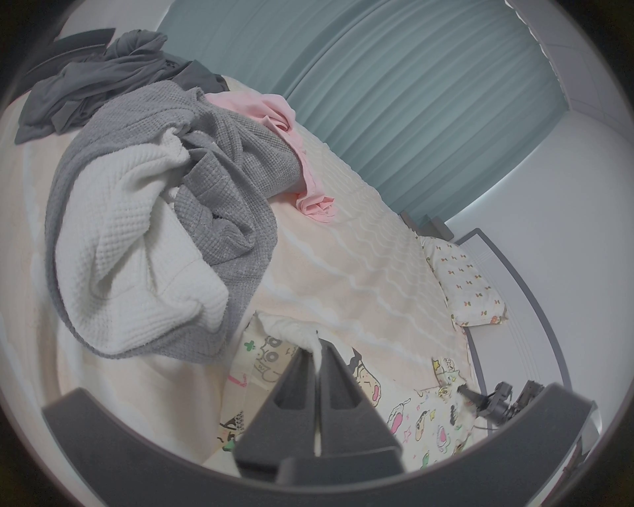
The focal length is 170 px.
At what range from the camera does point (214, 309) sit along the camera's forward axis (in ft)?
0.242

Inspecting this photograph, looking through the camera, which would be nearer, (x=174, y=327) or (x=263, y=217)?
(x=174, y=327)

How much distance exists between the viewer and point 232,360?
9.9 cm

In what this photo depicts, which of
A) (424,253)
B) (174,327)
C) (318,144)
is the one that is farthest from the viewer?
(424,253)

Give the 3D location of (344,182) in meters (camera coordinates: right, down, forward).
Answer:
(0.101, -0.255, 0.586)

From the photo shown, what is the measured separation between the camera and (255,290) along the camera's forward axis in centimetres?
13.7

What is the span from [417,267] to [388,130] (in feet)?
3.355

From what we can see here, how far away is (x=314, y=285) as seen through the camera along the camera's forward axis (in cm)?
19.2

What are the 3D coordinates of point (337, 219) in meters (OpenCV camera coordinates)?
(0.043, -0.067, 0.338)

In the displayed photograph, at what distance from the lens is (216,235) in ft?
0.343

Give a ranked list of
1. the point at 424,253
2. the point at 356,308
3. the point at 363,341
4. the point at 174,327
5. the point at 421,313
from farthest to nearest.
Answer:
the point at 424,253
the point at 421,313
the point at 356,308
the point at 363,341
the point at 174,327

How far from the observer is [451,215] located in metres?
1.323

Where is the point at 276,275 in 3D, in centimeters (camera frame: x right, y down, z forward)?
(-3.9, 2.2, 16.7)

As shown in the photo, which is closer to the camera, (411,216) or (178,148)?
(178,148)

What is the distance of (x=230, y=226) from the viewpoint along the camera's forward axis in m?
0.117

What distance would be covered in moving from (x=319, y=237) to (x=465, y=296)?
2.803 ft

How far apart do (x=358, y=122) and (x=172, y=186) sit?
1320mm

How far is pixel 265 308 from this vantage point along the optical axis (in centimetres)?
13.9

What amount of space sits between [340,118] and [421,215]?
106.8cm

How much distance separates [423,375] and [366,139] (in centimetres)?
134.7

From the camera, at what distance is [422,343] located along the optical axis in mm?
292

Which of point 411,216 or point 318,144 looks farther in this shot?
point 411,216

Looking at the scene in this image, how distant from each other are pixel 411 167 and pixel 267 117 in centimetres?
135.2
